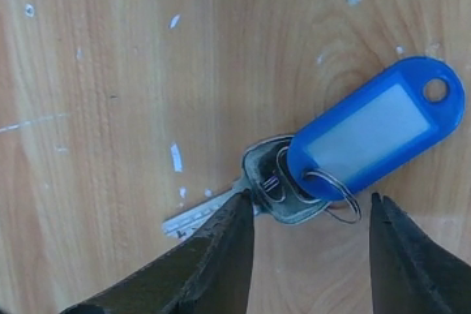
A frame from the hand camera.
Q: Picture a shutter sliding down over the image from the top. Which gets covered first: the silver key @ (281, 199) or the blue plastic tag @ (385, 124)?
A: the blue plastic tag
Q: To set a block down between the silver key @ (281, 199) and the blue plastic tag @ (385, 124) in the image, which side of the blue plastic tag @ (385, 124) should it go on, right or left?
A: left
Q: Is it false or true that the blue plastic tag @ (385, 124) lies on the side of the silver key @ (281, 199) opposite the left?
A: true
